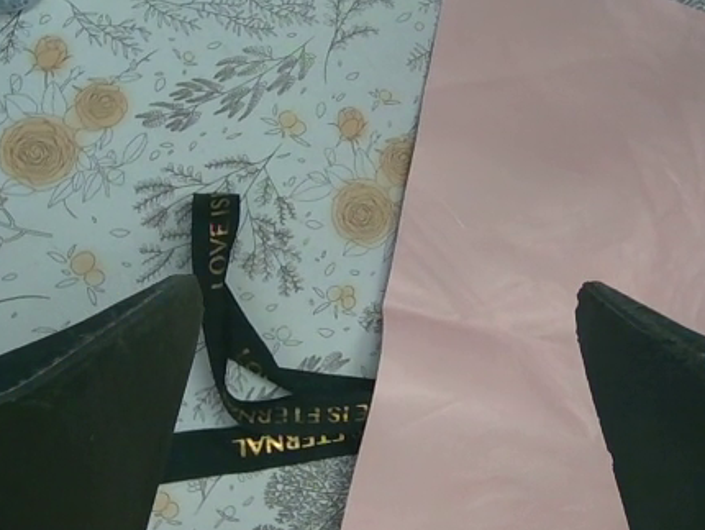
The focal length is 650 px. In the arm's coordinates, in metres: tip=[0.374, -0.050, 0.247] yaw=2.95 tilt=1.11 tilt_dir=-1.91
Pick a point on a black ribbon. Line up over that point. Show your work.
Black ribbon: at (312, 424)
Spot straight below the gripper: (277, 330)
Error right in the image: about 0.019 m
Error up in the image: about -0.049 m
Image right, in the arm's axes = (cos(yaw), sin(yaw)) = (cos(2.95), sin(2.95)) = (-0.982, 0.190)
Image up, in the arm's axes = (-sin(yaw), cos(yaw)) = (-0.190, -0.982)
Move = error right * image right + error up * image up = 0.019 * (-0.982, 0.190) + (-0.049) * (-0.190, -0.982) = (-0.009, 0.052) m
New position = tip + move = (0.374, -0.050) + (-0.009, 0.052) = (0.365, 0.002) m
Length of the move = sqrt((-0.009)^2 + 0.052^2) = 0.053 m
Lined up already (within 0.02 m)? 0.053 >= 0.02, so no
